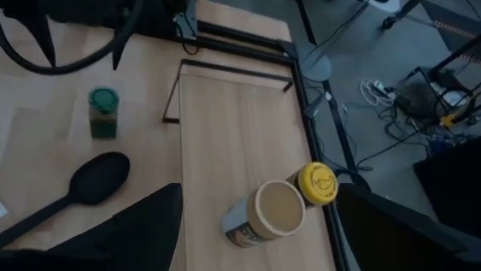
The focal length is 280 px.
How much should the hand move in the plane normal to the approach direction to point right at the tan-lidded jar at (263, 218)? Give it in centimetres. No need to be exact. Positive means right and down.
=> 2, 11
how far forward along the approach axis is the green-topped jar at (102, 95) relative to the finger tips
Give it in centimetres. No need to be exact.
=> 33
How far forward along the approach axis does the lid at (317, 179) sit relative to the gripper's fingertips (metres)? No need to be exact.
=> 0.19
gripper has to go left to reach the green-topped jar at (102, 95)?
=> yes
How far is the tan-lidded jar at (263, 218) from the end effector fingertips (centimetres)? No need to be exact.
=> 18
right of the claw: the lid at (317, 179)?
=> yes
